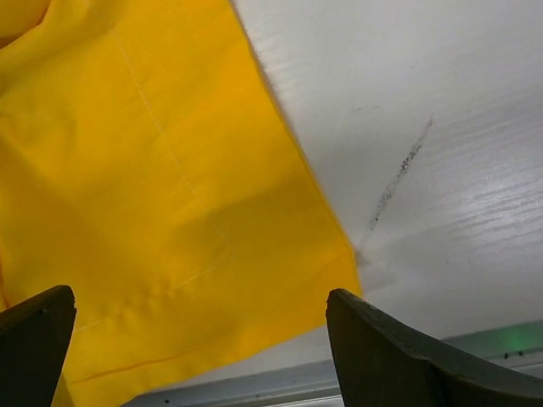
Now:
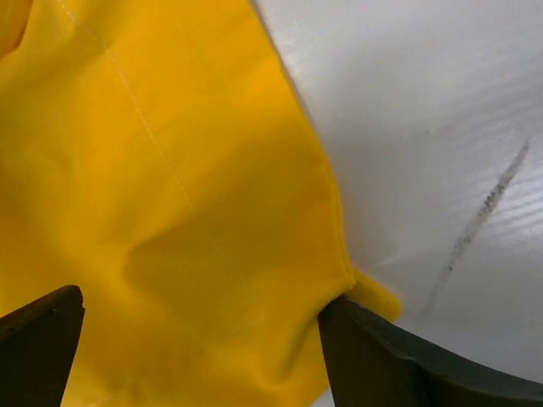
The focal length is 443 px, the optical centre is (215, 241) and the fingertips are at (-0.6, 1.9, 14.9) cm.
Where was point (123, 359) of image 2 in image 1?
[111, 292]
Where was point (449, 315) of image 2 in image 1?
[375, 258]
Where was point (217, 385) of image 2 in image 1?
[190, 317]
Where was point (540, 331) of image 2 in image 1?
[443, 270]
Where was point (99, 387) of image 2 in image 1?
[89, 312]
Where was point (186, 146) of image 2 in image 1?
[173, 111]
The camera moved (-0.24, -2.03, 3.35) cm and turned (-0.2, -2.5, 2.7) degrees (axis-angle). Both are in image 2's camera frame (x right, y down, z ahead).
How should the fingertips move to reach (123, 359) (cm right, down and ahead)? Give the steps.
Same point in image 1: (111, 292)
Lens distortion: small
Corrected for the turn = (111, 292) rotated by (0.2, 2.5, -2.7) degrees = (134, 294)
Disparity in y = 294 - 359 = -65 px
Pixels from centre = 294 - 241 = 53 px
Depth = (focal length * move down - pixels from centre * move ahead) / disparity = (443 * (-2.03) - 53 * 3.35) / (-65) = (-899.29 - 177.55) / (-65) = -1076.84 / (-65) = 16.6 cm
Right of the camera = (x - centre x) * depth / focal length = (123 - 215) * 16.6 / 443 = -3.4 cm
Down from the camera = (y - centre y) * depth / focal length = (359 - 241) * 16.6 / 443 = 4.4 cm
Offset = (right, down, depth) - fingertips = (-3.4, 4.4, 16.6) - (-0.6, 1.9, 14.9) = (-2.8, 2.5, 1.7) cm
Between the fingers? no
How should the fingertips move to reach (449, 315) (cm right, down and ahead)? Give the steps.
Same point in image 1: (375, 258)
Lens distortion: small
Corrected for the turn = (375, 258) rotated by (0.2, 2.5, -2.7) degrees = (398, 249)
Disparity in y = 249 - 315 = -66 px
Pixels from centre = 249 - 241 = 8 px
Depth = (focal length * move down - pixels from centre * move ahead) / disparity = (443 * (-2.03) - 8 * 3.35) / (-66) = (-899.29 - 26.8) / (-66) = -926.09 / (-66) = 14.0 cm
Right of the camera = (x - centre x) * depth / focal length = (449 - 215) * 14.0 / 443 = 7.4 cm
Down from the camera = (y - centre y) * depth / focal length = (315 - 241) * 14.0 / 443 = 2.3 cm
Offset = (right, down, depth) - fingertips = (7.4, 2.3, 14.0) - (-0.6, 1.9, 14.9) = (8.0, 0.4, -0.9) cm
Between the fingers? no
